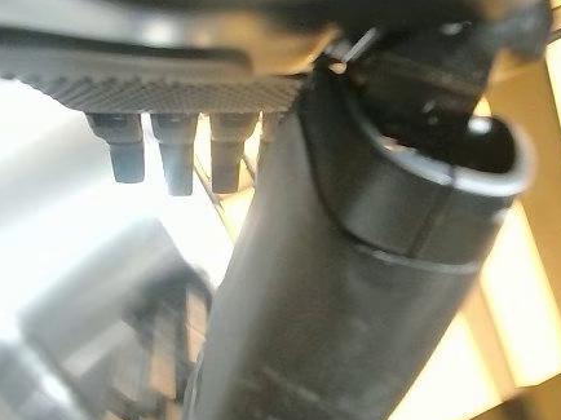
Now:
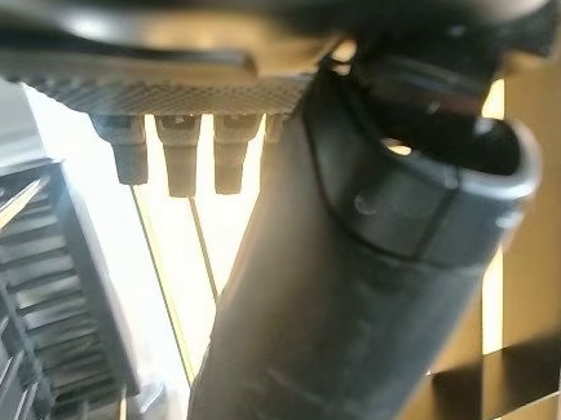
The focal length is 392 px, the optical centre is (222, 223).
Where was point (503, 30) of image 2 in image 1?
on the gripper
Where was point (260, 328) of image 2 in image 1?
on the gripper
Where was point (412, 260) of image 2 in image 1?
on the gripper
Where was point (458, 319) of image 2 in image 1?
on the gripper
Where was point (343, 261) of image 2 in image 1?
on the gripper
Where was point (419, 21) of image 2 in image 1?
on the gripper
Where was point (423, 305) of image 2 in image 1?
on the gripper
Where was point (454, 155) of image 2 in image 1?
on the gripper
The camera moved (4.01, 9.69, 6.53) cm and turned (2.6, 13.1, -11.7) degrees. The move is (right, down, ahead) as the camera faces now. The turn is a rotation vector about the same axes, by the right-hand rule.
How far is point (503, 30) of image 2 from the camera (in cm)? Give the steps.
Same point in image 1: it moves with the camera, so can't triangulate
Depth by eye ~ 5.2 cm
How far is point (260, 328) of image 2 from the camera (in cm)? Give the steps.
Same point in image 1: it moves with the camera, so can't triangulate
Depth by eye ~ 6.1 cm
